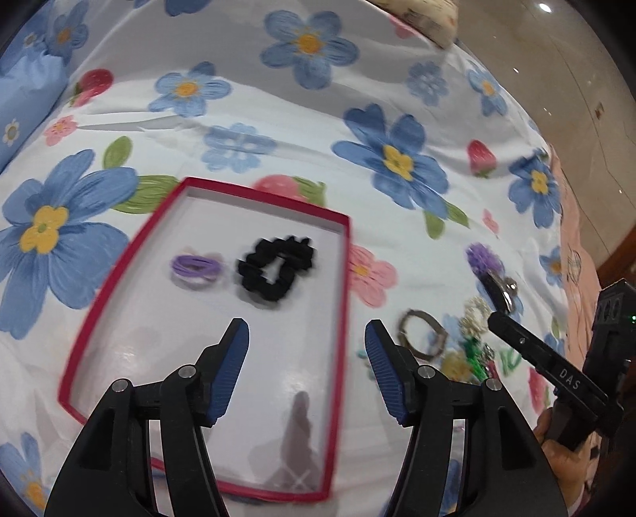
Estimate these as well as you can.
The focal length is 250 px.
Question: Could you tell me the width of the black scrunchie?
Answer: about 5.1 cm

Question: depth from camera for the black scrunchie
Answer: about 23.1 cm

